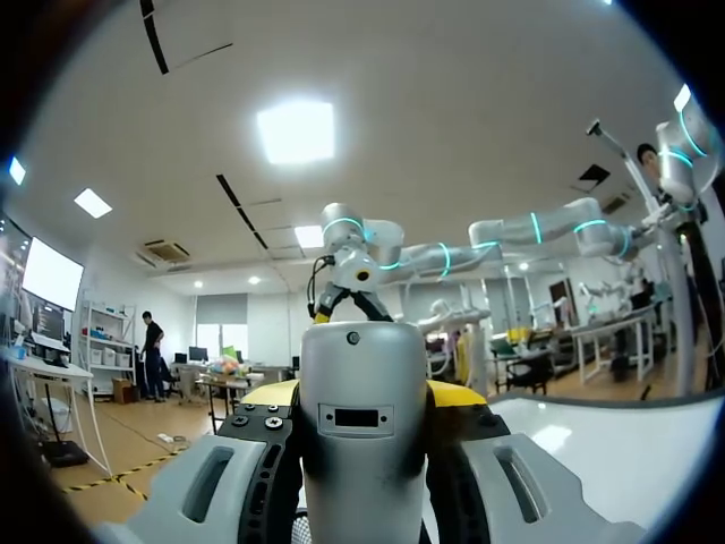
Seen from the camera, of point x=360, y=397 and point x=523, y=192 the further one is point x=523, y=192.
The distance from the camera to point x=459, y=181 comes out to 242 centimetres.
From the viewpoint of this photo, point x=222, y=200 is 224 centimetres away.
